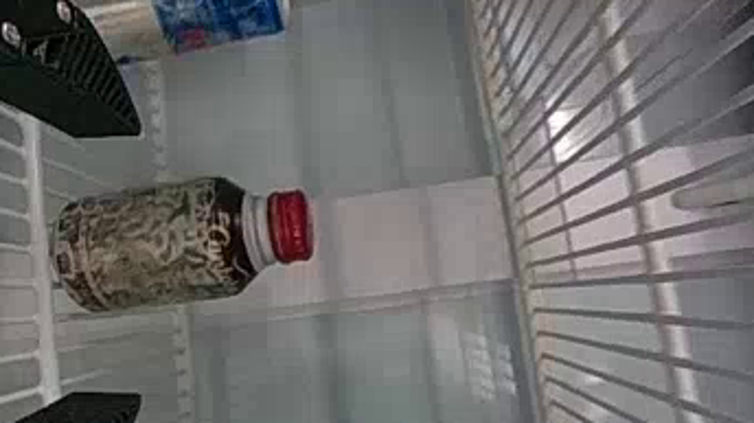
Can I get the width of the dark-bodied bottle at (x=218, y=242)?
Close to 60 millimetres.
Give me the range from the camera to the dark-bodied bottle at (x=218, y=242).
I'd estimate 229 millimetres.
